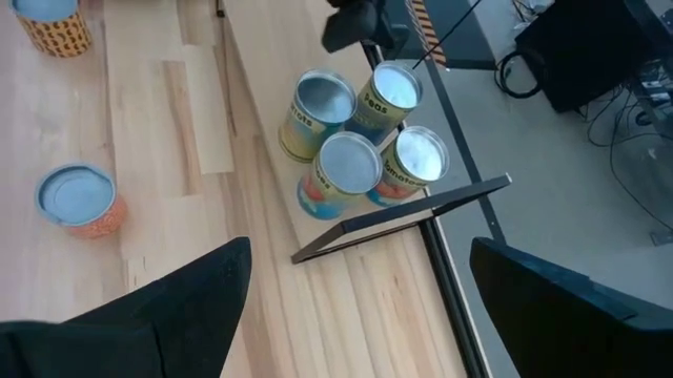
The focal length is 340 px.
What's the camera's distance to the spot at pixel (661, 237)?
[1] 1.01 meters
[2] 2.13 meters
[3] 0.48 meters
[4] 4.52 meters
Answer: 2
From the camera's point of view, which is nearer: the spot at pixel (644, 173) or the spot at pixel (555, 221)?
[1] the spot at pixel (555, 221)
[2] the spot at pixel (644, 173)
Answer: 1
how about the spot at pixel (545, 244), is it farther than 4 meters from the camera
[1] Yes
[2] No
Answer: 2
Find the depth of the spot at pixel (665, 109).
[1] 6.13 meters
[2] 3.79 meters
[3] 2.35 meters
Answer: 3
